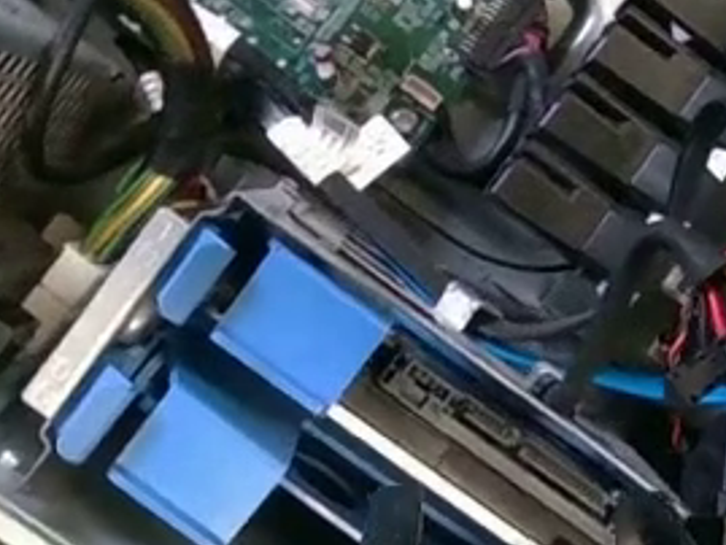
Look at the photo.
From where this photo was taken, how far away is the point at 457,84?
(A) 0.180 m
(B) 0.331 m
B
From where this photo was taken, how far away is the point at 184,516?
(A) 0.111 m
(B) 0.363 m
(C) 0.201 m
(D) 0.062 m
C
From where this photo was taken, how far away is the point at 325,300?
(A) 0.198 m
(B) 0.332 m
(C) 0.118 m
A
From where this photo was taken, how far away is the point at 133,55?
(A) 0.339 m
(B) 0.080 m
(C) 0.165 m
A
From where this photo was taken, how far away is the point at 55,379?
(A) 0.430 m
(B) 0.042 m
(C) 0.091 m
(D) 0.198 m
D
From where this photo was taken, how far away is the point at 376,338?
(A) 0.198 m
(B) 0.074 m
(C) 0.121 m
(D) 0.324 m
A
